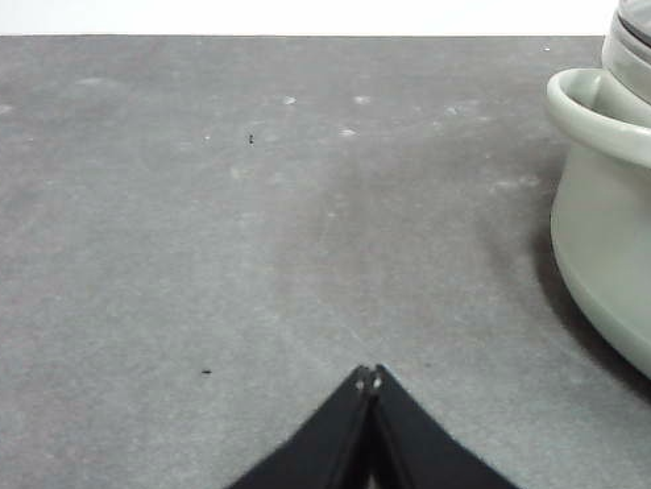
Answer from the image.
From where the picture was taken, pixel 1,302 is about 31 cm away.
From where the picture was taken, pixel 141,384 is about 26 cm away.
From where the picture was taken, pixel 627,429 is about 24 cm away.
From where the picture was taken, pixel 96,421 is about 25 cm away.
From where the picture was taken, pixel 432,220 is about 37 cm away.
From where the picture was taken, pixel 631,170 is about 22 cm away.
